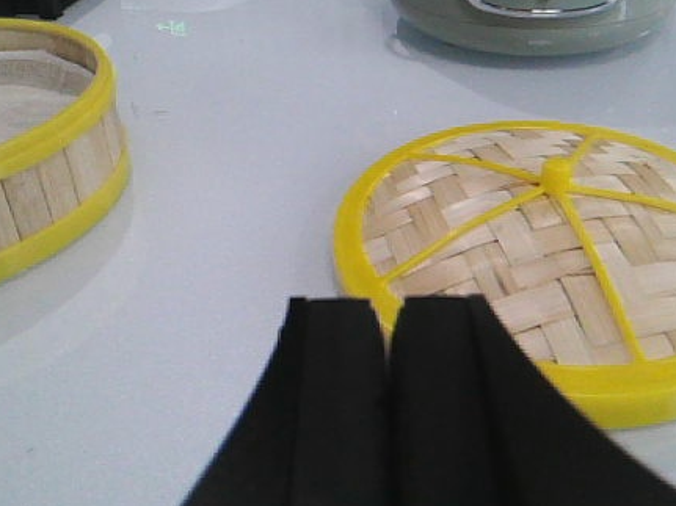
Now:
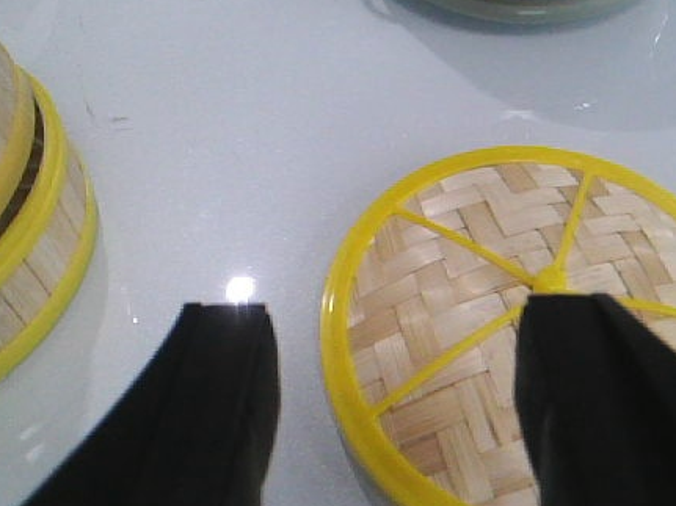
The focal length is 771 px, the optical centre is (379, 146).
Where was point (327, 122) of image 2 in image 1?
[349, 118]
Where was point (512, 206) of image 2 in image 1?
[520, 145]
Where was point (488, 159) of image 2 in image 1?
[499, 127]
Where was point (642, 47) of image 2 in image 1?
[642, 78]
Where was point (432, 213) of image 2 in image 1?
[445, 153]
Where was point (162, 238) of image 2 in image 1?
[189, 185]
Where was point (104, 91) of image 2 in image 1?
[148, 96]
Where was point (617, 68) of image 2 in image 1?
[619, 89]
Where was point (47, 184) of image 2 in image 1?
[94, 98]
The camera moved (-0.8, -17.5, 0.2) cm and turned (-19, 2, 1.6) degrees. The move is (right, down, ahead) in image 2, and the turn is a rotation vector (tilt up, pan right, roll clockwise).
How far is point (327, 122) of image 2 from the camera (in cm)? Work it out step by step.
In image 1: (349, 118)
Lens distortion: small
Corrected for the turn = (349, 118) rotated by (19, -2, -1.6) degrees = (314, -150)
Shift in y = -150 − 122 = -272 px
Pixels from centre = -150 − 146 = -296 px
Depth = (focal length × move down − pixels from centre × move ahead) ÷ shift = (771 × (-17.5) − (-296) × 0.2) ÷ (-272) = (-13492.5 − (-59.2)) ÷ (-272) = -13433.3 ÷ (-272) = 49.4 cm
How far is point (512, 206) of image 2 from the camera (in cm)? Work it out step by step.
In image 1: (520, 145)
Lens distortion: small
Corrected for the turn = (520, 145) rotated by (19, -2, -1.6) degrees = (496, -124)
Shift in y = -124 − 206 = -330 px
Pixels from centre = -124 − 146 = -270 px
Depth = (focal length × move down − pixels from centre × move ahead) ÷ shift = (771 × (-17.5) − (-270) × 0.2) ÷ (-330) = (-13492.5 − (-54)) ÷ (-330) = -13438.5 ÷ (-330) = 40.7 cm
